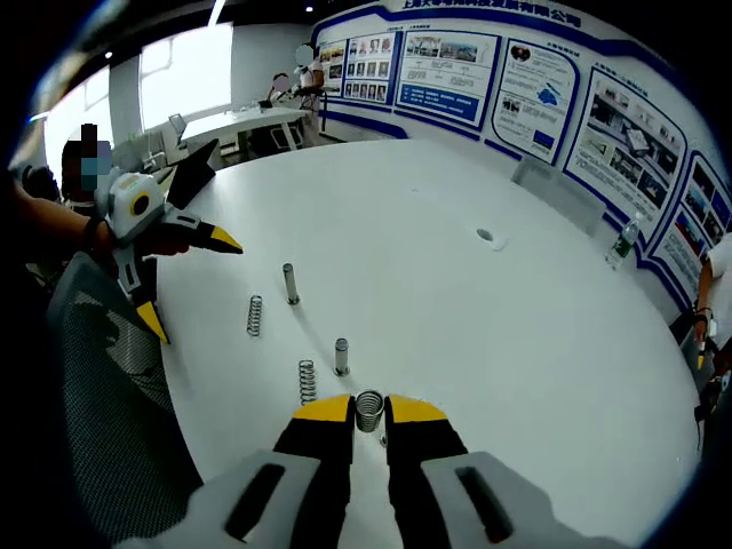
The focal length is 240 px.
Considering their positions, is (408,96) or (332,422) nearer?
(332,422)

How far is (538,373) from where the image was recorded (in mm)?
255

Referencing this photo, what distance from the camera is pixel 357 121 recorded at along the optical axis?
2895mm

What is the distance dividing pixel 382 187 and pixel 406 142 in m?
0.610

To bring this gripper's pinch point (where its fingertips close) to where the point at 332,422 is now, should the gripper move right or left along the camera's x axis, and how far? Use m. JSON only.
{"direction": "left", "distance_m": 0.018}

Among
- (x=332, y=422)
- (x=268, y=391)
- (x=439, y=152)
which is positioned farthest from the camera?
(x=439, y=152)

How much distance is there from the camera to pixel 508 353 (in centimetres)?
27.5

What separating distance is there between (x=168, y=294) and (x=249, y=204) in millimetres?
271

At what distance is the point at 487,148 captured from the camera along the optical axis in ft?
5.874

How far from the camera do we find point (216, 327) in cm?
25.6

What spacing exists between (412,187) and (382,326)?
0.439 meters

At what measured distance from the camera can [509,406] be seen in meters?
0.223

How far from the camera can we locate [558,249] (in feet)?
1.631

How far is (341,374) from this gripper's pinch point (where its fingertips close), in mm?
125

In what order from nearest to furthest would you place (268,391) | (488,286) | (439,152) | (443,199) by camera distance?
1. (268,391)
2. (488,286)
3. (443,199)
4. (439,152)

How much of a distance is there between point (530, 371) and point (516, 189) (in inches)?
31.22

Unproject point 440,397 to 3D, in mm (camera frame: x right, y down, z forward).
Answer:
(76, 124, 232)

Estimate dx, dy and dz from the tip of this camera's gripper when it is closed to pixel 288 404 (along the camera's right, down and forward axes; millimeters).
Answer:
(-86, 61, 84)

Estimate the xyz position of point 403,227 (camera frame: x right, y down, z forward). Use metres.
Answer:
(0.062, -0.104, 0.447)

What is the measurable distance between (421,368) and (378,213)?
1.062 feet

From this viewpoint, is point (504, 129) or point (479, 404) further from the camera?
point (504, 129)

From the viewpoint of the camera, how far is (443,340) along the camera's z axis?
284 mm

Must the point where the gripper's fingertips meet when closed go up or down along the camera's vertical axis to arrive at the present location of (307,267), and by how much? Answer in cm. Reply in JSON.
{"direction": "up", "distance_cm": 8.4}

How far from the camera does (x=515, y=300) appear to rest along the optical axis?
347 mm

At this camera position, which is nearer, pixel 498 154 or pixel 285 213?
pixel 285 213

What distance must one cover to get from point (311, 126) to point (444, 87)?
144.2 cm

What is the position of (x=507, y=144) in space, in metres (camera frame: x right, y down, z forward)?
(1.200, -1.207, 1.622)
